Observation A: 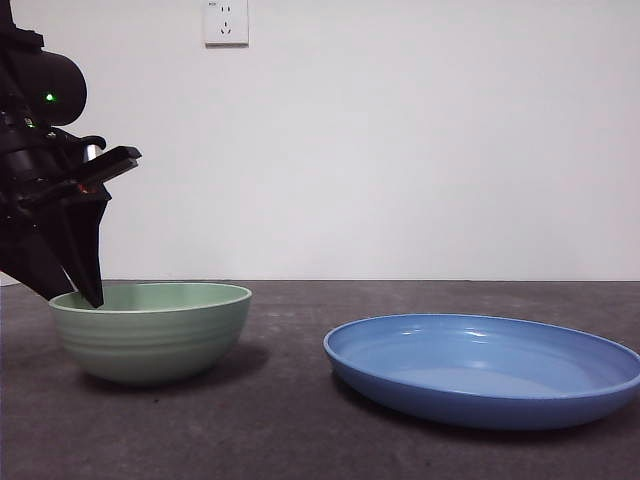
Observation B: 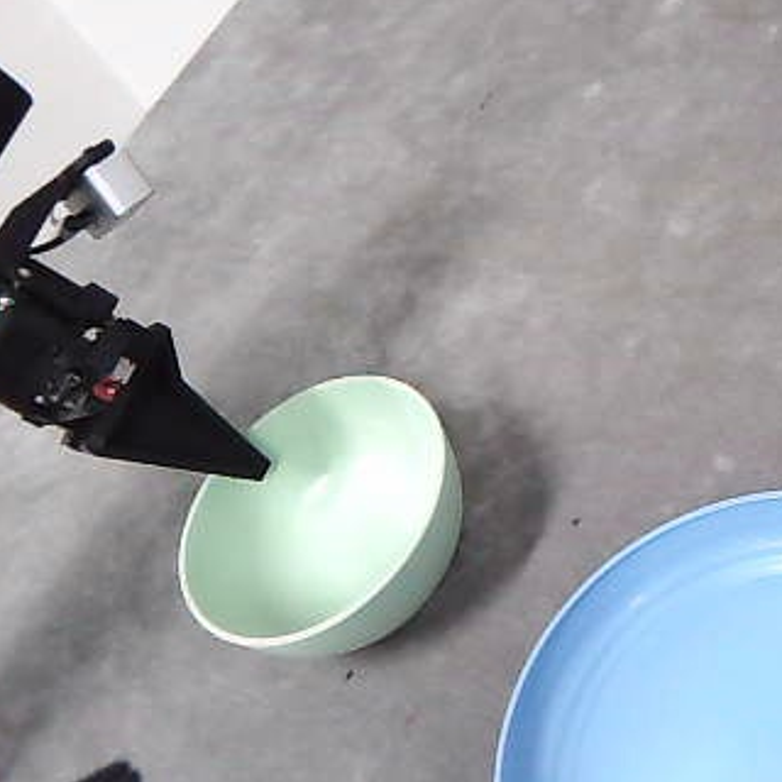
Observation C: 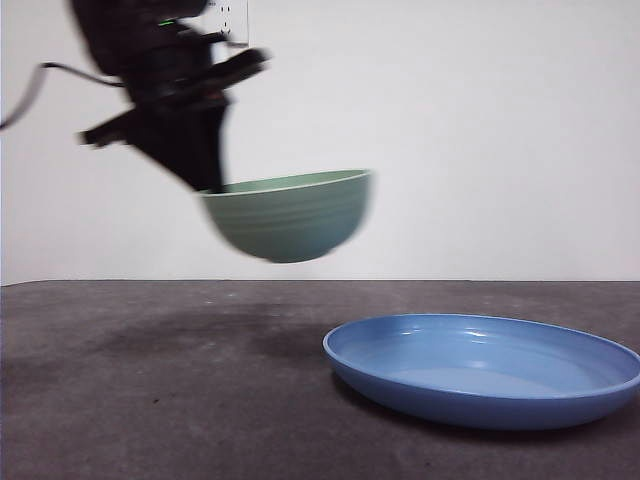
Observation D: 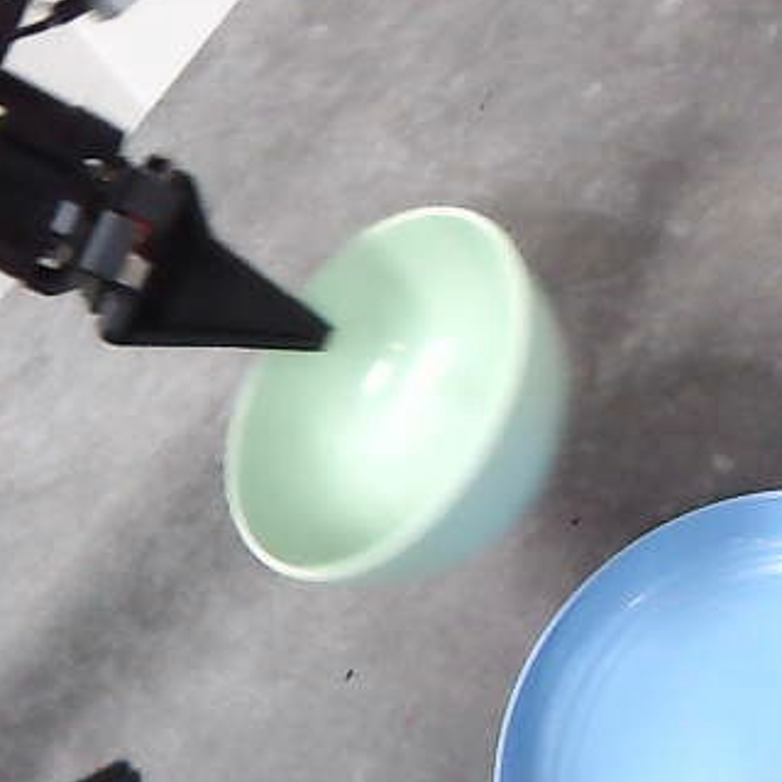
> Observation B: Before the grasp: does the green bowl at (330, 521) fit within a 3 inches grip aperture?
No
